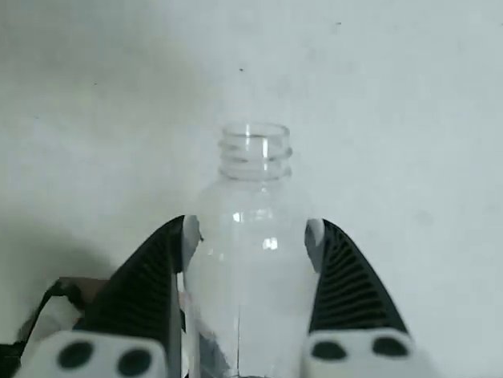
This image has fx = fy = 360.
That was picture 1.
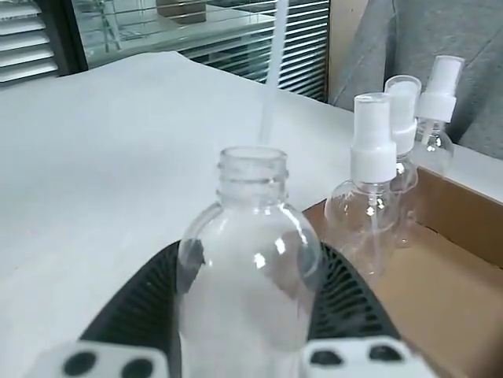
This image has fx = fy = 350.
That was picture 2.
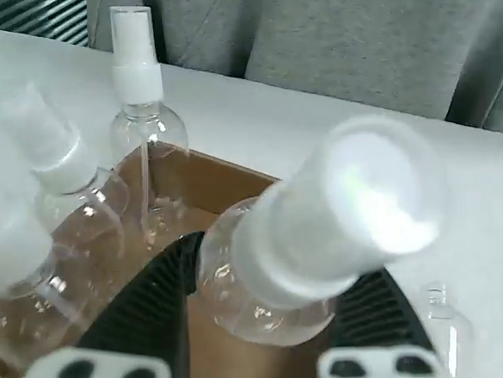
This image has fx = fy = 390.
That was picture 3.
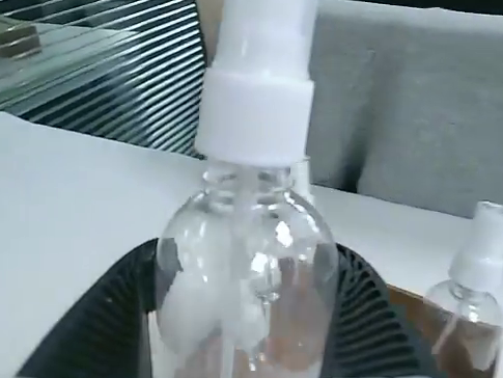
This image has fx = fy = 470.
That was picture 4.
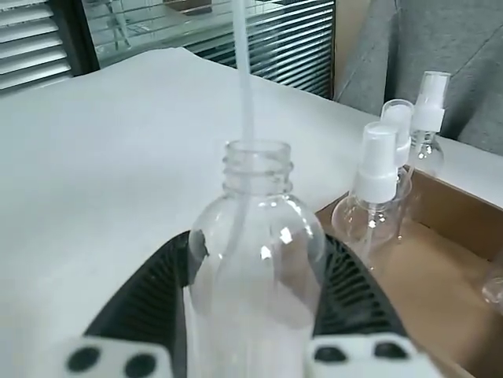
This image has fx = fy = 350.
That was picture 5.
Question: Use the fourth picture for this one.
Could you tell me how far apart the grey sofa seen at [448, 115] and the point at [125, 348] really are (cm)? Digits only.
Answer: 42

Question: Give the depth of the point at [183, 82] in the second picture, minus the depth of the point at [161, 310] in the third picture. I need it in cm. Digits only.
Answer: 55

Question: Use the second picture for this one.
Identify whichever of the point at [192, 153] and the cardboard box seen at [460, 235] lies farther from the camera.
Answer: point at [192, 153]

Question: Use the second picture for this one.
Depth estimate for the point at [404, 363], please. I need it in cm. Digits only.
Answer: 8

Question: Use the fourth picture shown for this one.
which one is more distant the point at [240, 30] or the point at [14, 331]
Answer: point at [14, 331]

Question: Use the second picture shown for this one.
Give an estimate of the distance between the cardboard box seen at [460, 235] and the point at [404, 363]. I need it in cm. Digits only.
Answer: 29

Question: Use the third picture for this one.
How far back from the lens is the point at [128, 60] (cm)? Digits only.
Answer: 19

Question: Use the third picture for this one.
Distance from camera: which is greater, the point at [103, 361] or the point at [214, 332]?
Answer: point at [214, 332]

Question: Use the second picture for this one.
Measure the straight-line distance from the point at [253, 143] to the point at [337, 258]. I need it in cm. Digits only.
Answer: 39

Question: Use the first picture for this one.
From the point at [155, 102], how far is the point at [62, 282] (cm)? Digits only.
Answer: 13

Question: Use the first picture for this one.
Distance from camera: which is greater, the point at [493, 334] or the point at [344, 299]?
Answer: point at [493, 334]

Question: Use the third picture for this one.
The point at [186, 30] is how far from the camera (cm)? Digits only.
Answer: 42

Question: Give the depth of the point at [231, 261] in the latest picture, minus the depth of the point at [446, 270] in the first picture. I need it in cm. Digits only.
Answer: -11

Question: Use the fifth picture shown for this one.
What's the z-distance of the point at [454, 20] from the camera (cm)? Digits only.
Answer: 40

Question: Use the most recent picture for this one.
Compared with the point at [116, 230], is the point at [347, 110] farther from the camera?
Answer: Yes.

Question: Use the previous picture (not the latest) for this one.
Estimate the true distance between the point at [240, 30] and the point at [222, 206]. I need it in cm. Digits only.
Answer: 4

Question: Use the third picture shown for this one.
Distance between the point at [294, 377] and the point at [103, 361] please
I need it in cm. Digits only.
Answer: 18

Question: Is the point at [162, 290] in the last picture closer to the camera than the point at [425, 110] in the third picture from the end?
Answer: Yes.

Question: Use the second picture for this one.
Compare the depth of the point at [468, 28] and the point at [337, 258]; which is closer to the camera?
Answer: point at [337, 258]

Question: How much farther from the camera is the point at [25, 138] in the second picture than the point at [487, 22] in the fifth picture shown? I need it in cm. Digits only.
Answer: 8

